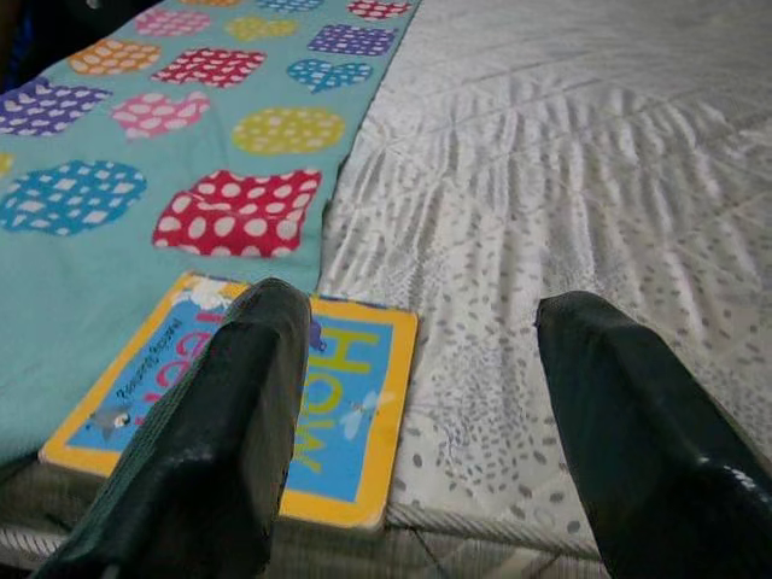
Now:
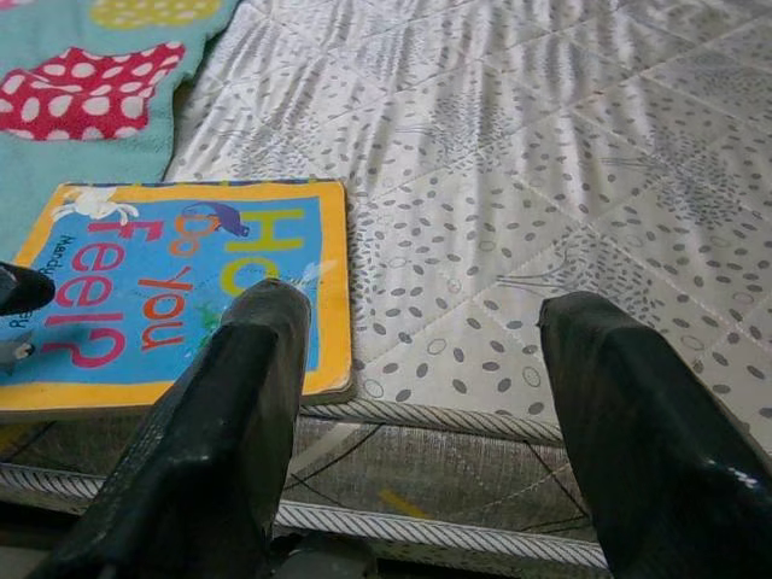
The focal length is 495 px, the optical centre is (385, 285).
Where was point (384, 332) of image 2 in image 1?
[543, 461]
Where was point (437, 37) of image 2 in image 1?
[538, 170]
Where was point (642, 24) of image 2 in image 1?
[722, 163]
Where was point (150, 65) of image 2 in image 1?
[289, 188]
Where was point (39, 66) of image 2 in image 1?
[194, 186]
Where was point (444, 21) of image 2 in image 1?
[541, 154]
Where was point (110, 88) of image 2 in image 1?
[256, 208]
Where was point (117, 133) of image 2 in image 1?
[274, 252]
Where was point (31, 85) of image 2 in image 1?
[198, 206]
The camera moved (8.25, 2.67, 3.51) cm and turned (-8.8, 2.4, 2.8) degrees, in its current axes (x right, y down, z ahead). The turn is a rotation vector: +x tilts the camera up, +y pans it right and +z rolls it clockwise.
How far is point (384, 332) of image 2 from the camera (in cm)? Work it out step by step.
Match in image 1: (543, 461)
Lens distortion: small
Without the rotation = (543, 461) rotated by (8.8, -2.4, -2.8) degrees = (521, 371)
Disparity in x = 521 − 384 = 137 px
Pixels from centre = 521 − 385 = 136 px
Depth = (focal length × move right − pixels from centre × move ahead) ÷ disparity = (495 × 8.25 − 136 × 3.51) ÷ 137 = (4083.75 − 477.36) ÷ 137 = 3606.39 ÷ 137 = 26.3 cm
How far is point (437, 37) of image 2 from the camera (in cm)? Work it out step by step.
Match in image 1: (538, 170)
Lens distortion: small
Without the rotation = (538, 170) rotated by (8.8, -2.4, -2.8) degrees = (515, 81)
Disparity in x = 515 − 437 = 78 px
Pixels from centre = 515 − 385 = 130 px
Depth = (focal length × move right − pixels from centre × move ahead) ÷ disparity = (495 × 8.25 − 130 × 3.51) ÷ 78 = (4083.75 − 456.3) ÷ 78 = 3627.45 ÷ 78 = 46.5 cm
